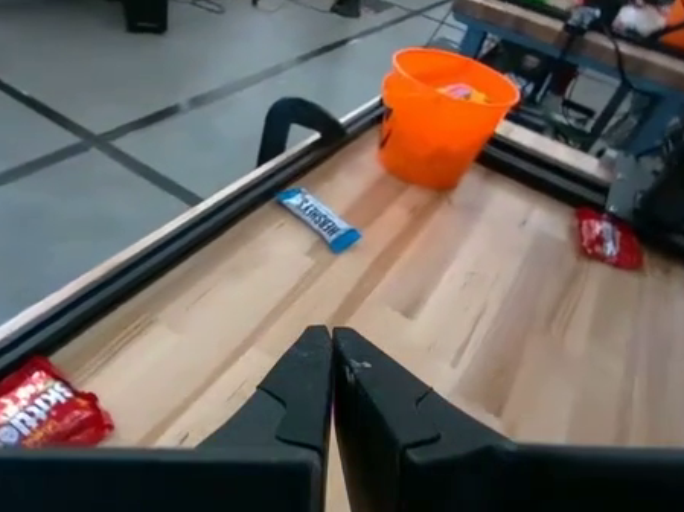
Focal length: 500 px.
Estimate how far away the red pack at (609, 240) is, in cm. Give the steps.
True span: about 7.4 cm
Endpoints: (578, 228), (641, 252)
Span in the image = sqrt((641 - 578)^2 + (252 - 228)^2) = 67 px
Depth = focal length * true span / span in the image = 500 * 7.4 / 67 = 55.2 cm
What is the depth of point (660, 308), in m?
0.494
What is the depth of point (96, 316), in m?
0.357
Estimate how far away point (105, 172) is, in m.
1.949
